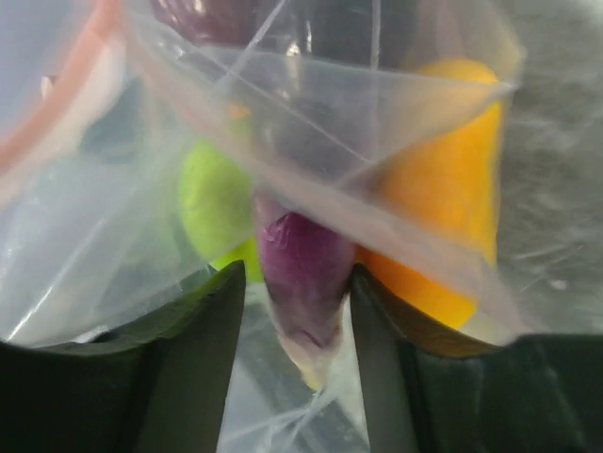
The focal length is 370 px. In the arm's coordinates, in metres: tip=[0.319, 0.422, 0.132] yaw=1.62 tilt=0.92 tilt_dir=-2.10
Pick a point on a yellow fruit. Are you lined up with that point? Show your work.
Yellow fruit: at (440, 183)
Spot straight below the gripper: (441, 203)
Offset right in the picture ≈ 0.036 m
Offset up in the picture ≈ 0.036 m
Picture right, in the arm's axes = (cos(yaw), sin(yaw)) = (cos(1.62), sin(1.62)) = (-0.049, 0.999)
Picture up, in the arm's axes = (-sin(yaw), cos(yaw)) = (-0.999, -0.049)
Move = offset right × picture right + offset up × picture up = 0.036 × (-0.049, 0.999) + 0.036 × (-0.999, -0.049) = (-0.038, 0.034) m
Goal = tip + move = (0.319, 0.422) + (-0.038, 0.034) = (0.281, 0.456) m
Distance to move = √((-0.038)² + 0.034²) = 0.051 m
Lined up (within 0.02 m)? 0.051 ≥ 0.02, so no
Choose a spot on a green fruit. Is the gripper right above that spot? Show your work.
Green fruit: at (217, 226)
Spot straight below the gripper: (441, 203)
Offset right in the picture ≈ -0.040 m
Offset up in the picture ≈ 0.010 m (measured parallel to the ground, though from here the point appears below the landing spot)
Picture right, in the arm's axes = (cos(yaw), sin(yaw)) = (cos(1.62), sin(1.62)) = (-0.049, 0.999)
Picture up, in the arm's axes = (-sin(yaw), cos(yaw)) = (-0.999, -0.049)
Move = offset right × picture right + offset up × picture up = -0.040 × (-0.049, 0.999) + 0.010 × (-0.999, -0.049) = (-0.008, -0.040) m
Goal = tip + move = (0.319, 0.422) + (-0.008, -0.040) = (0.311, 0.382) m
Distance to move = √((-0.008)² + (-0.040)²) = 0.041 m
Lined up (within 0.02 m)? 0.041 ≥ 0.02, so no
